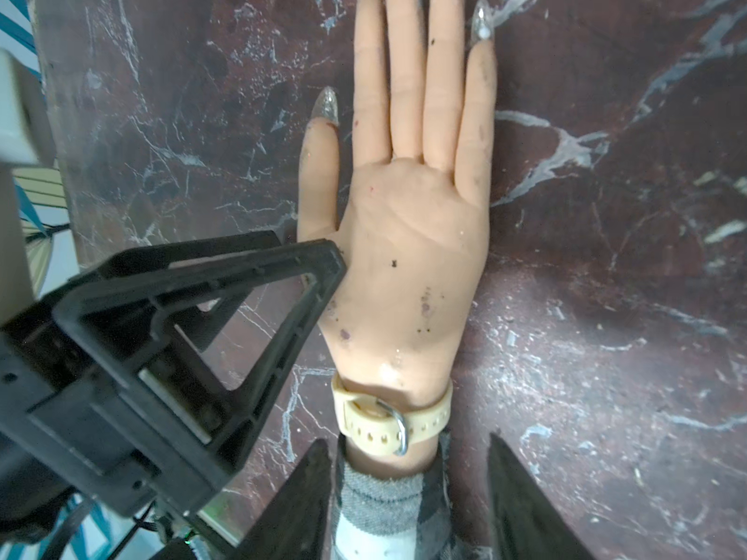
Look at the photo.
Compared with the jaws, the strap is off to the left.
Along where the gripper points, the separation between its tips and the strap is 0.029 metres.
